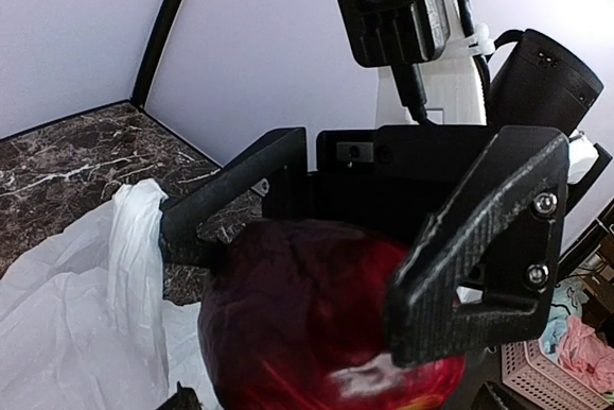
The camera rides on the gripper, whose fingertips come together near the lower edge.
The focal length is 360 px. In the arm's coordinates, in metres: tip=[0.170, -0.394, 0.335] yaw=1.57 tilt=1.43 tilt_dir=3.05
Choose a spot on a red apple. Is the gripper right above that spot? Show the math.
Red apple: pixel (302, 373)
Where the gripper would land: (338, 407)
Gap right in the image ~ -0.022 m
Gap up in the image ~ -0.008 m (as if seen from straight overhead; perspective puts the point's pixel above the landing spot)
Image right, in the arm's axes = (cos(yaw), sin(yaw)) = (cos(1.57), sin(1.57)) = (0.001, 1.000)
Image up, in the arm's axes = (-sin(yaw), cos(yaw)) = (-1.000, 0.001)
Move = gap right * image right + gap up * image up = -0.022 * (0.001, 1.000) + (-0.008) * (-1.000, 0.001) = (0.008, -0.022) m
New position = tip + move = (0.170, -0.394) + (0.008, -0.022) = (0.178, -0.416) m
Length of the move = sqrt(0.008**2 + (-0.022)**2) = 0.023 m
Lined up (within 0.02 m)? 0.023 >= 0.02, so no
